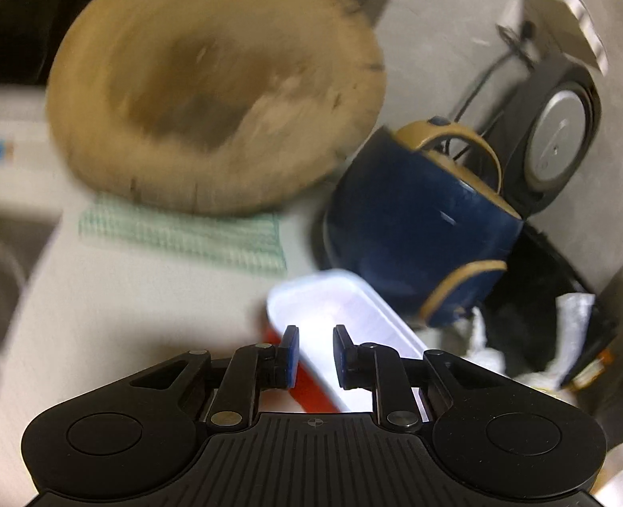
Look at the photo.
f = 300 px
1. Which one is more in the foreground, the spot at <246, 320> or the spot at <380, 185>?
The spot at <246, 320>.
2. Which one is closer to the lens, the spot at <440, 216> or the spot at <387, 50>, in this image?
The spot at <440, 216>.
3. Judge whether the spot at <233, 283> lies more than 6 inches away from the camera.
Yes.
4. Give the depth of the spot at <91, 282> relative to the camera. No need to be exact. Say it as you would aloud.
Nine inches.
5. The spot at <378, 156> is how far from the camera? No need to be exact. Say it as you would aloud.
Thirteen inches.
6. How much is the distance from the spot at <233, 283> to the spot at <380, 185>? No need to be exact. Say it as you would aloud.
Eight inches.
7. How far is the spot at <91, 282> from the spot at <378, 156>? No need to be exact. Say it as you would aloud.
Thirteen inches.
